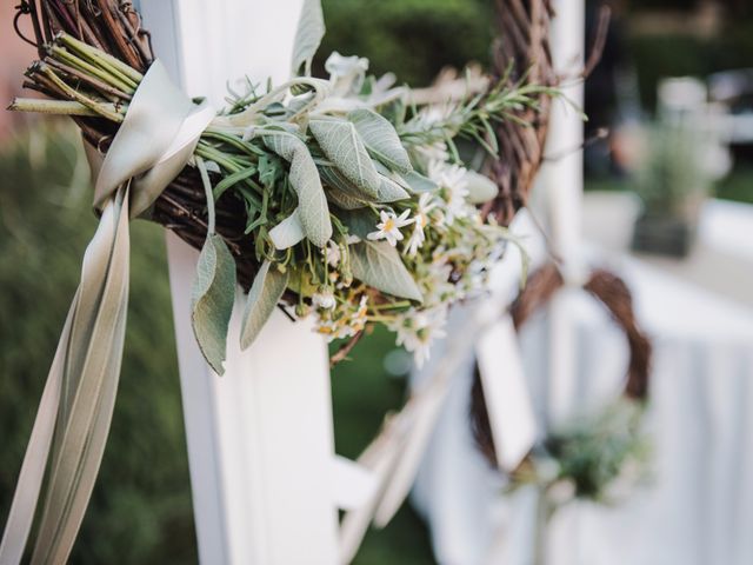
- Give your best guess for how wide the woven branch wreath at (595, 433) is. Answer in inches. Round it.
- Close to 10 inches.
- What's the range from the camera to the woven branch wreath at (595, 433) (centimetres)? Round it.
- It's 120 centimetres away.
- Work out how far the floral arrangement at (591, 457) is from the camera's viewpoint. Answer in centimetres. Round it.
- Around 118 centimetres.
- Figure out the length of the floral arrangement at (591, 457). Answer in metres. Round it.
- Estimated 0.17 metres.
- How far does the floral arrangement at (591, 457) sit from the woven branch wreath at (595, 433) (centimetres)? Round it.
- About 3 centimetres, straight-line.
